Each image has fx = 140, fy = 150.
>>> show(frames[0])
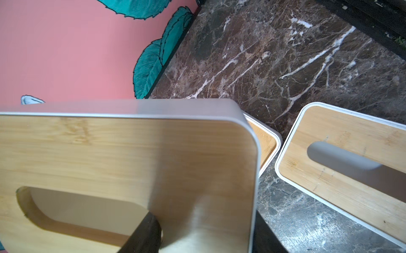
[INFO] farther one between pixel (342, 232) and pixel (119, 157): pixel (342, 232)
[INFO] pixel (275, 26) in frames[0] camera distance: 282 millimeters
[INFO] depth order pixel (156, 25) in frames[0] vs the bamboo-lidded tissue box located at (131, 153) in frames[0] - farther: pixel (156, 25) in frames[0]
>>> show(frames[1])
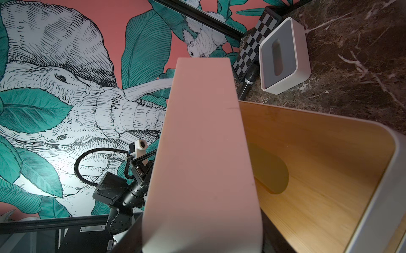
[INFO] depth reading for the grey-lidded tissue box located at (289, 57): 405 millimeters
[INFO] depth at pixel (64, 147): 598 millimeters
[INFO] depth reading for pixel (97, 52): 566 millimeters
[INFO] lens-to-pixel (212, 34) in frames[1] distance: 726 millimeters
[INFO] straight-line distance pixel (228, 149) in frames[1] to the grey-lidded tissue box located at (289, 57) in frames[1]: 448 millimeters
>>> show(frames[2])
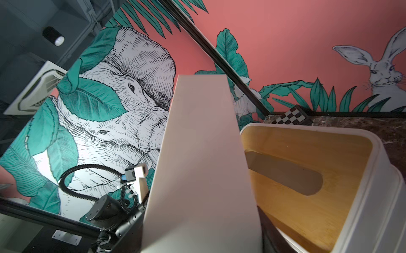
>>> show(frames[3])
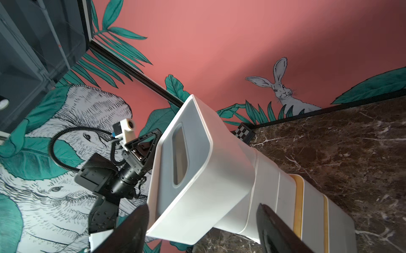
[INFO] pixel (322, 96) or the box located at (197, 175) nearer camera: the box located at (197, 175)
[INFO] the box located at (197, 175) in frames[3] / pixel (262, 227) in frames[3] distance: 57 millimeters
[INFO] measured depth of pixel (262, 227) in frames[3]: 86 millimeters
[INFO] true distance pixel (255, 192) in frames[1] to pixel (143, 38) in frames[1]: 732 millimeters
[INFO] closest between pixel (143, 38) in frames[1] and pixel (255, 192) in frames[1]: pixel (255, 192) in frames[1]
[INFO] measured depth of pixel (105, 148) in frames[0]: 72 millimeters
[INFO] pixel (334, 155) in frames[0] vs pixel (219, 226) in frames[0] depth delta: 130 millimeters
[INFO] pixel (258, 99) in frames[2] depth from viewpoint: 905 millimeters
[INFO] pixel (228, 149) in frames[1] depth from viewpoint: 84 millimeters
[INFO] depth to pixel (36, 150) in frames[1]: 564 millimeters
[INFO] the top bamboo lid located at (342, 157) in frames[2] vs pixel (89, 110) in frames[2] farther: pixel (89, 110) in frames[2]
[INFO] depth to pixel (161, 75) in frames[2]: 687 millimeters
